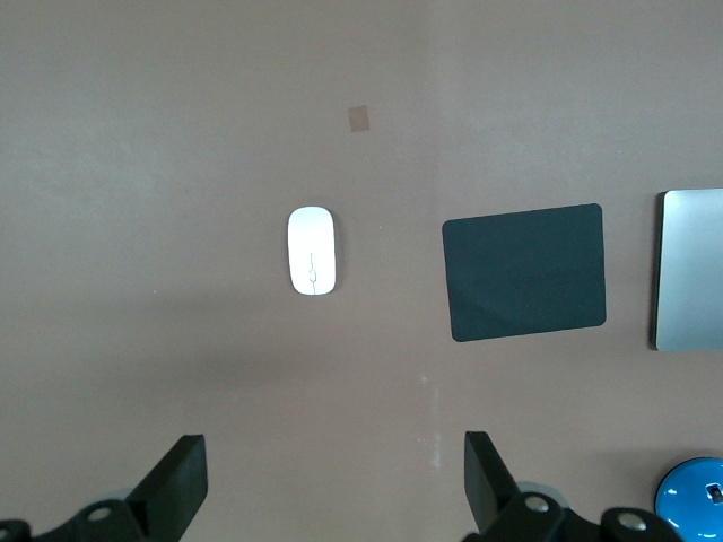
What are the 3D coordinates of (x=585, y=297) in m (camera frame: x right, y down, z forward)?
(0.293, 0.029, 0.578)

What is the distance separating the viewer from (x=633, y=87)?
0.53 m

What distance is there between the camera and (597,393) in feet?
1.97

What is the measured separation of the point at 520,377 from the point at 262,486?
15.49 inches

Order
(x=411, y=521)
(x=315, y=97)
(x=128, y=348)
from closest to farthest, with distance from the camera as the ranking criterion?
(x=315, y=97) → (x=128, y=348) → (x=411, y=521)

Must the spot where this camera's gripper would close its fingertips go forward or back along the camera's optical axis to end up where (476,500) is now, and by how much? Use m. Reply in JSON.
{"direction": "back", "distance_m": 0.031}

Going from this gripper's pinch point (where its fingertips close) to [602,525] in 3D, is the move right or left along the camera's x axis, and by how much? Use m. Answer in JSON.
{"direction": "right", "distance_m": 0.065}

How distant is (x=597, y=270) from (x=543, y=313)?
88mm

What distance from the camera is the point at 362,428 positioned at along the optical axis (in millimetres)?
607

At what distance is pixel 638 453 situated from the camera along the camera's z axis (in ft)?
2.02

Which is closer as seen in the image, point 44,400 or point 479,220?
point 479,220

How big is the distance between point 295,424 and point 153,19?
1.784ft

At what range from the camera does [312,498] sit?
625 millimetres

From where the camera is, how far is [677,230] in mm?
561

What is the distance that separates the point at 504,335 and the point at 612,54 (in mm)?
373

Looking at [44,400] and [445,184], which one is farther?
[44,400]

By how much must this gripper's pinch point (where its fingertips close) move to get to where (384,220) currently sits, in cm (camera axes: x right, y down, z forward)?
(3.5, -13.3, 39.7)

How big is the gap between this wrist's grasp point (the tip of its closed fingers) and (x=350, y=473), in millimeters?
504

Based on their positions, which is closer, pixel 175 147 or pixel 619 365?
pixel 175 147

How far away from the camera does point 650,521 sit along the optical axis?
9.3cm

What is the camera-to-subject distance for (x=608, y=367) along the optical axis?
595 mm

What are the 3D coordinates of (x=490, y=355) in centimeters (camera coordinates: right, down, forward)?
(17.0, 10.7, 59.1)

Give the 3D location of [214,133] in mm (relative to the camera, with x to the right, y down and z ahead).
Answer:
(-188, -177, 543)

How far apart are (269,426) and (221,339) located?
13.9 cm

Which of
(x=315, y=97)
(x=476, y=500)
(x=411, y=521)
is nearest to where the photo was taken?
(x=476, y=500)

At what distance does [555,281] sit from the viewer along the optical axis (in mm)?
575

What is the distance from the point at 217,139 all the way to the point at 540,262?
441 mm
